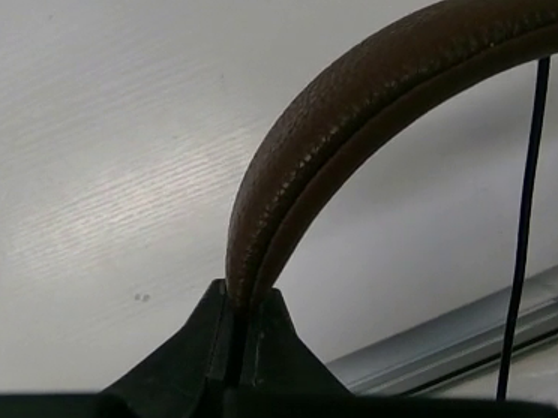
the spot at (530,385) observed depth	35.6 cm
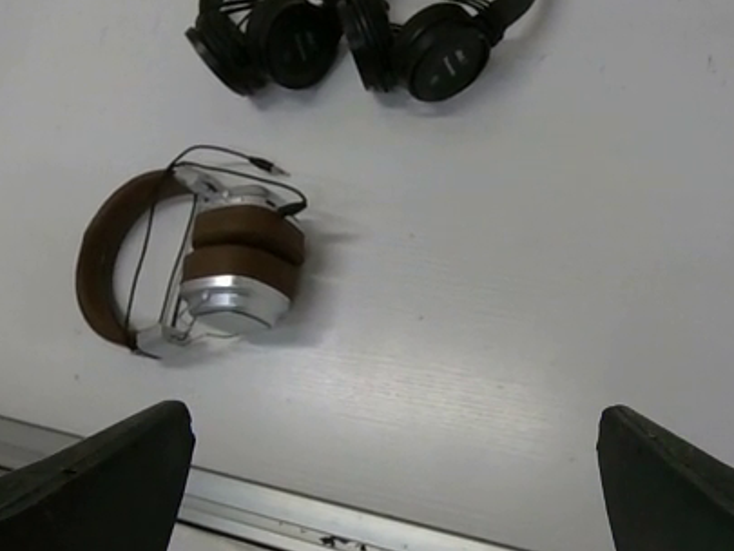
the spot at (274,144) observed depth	59.8 cm
